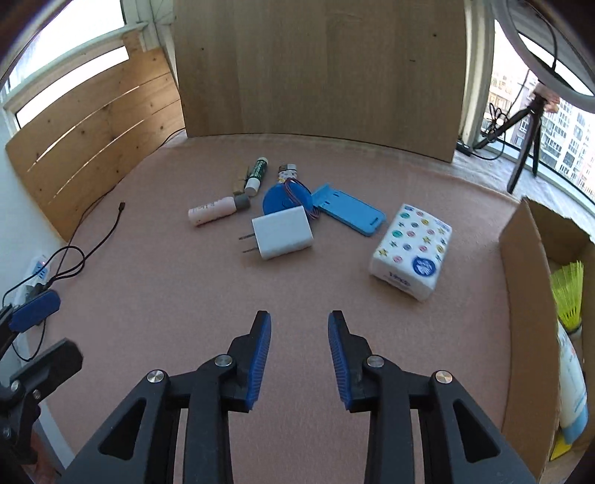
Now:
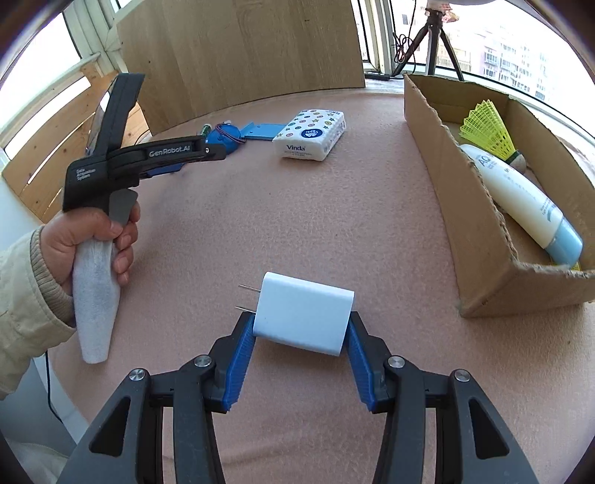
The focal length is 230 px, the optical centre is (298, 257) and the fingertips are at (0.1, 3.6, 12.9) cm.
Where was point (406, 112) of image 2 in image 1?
[505, 237]
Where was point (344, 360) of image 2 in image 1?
out of view
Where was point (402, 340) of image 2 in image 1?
out of view
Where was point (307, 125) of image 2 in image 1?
[418, 247]
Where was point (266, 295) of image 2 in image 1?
out of view
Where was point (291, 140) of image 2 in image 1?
[400, 270]
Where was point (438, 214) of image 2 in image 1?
[506, 393]
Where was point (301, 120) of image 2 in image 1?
[409, 230]
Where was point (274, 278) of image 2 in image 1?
out of view
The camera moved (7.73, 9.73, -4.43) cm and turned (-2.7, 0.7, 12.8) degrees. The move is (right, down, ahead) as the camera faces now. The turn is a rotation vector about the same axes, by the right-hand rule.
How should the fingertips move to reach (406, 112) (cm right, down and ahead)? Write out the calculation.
In image 1: (505, 237)
Lens distortion: too large to triangulate
Depth ≈ 21.2 cm
Right of the camera ≈ 13.0 cm
Down from the camera ≈ -17.3 cm
From the fingertips = (right, down, depth) - fingertips = (13.0, -17.3, 21.2) - (0.1, 3.6, 12.9) = (12.9, -20.9, 8.3) cm
If I closed now, would that point be between the fingertips? no
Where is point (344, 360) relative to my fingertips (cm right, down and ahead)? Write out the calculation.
In image 1: out of view, so can't triangulate
Depth ≈ 11.7 cm
Right of the camera ≈ 2.6 cm
Down from the camera ≈ 5.7 cm
From the fingertips = (right, down, depth) - fingertips = (2.6, 5.7, 11.7) - (0.1, 3.6, 12.9) = (2.5, 2.1, -1.2) cm
If I closed now, would that point be between the fingertips? maybe
